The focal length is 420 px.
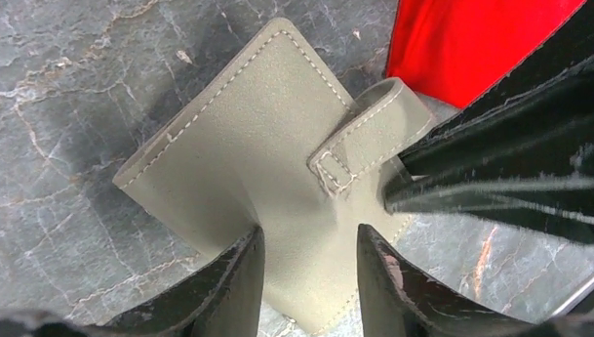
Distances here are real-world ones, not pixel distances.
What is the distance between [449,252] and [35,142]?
19.6 centimetres

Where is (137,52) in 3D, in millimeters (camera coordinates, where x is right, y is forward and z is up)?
(-50, 136, 37)

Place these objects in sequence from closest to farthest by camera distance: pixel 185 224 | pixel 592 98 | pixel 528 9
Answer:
pixel 592 98 → pixel 185 224 → pixel 528 9

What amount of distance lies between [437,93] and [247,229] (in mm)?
111

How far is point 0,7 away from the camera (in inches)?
4.65

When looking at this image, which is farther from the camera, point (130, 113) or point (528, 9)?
point (528, 9)

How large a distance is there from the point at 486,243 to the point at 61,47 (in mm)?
228

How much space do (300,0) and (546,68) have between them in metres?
0.089

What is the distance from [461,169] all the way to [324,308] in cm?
7.7

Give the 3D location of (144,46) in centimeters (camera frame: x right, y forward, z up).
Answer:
(-4.8, 13.7, 3.9)

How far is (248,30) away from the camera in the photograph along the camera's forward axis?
15.3cm

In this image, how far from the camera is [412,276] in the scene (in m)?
0.094

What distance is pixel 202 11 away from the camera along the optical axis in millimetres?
144

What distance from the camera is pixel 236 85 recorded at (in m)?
0.129

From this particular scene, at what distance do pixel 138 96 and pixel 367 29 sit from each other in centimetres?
9.6

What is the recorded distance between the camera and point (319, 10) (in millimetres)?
166

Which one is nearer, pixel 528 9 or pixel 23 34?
pixel 23 34

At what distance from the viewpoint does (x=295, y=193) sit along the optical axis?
148 millimetres

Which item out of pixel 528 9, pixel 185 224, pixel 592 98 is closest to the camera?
pixel 592 98

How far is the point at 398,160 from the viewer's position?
0.522ft

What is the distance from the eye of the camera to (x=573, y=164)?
4.15 inches

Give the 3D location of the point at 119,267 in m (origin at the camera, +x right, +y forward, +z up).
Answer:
(-0.060, 0.143, -0.033)
